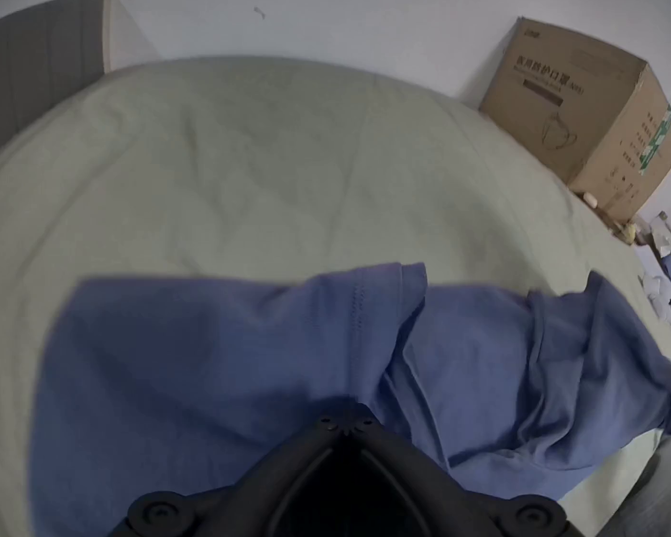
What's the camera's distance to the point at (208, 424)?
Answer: ~100 mm
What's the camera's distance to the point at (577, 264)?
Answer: ~280 mm
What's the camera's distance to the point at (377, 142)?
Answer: ~335 mm
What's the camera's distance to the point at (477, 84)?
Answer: ~872 mm
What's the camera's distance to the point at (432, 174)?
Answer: ~309 mm
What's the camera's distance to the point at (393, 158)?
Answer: ~312 mm
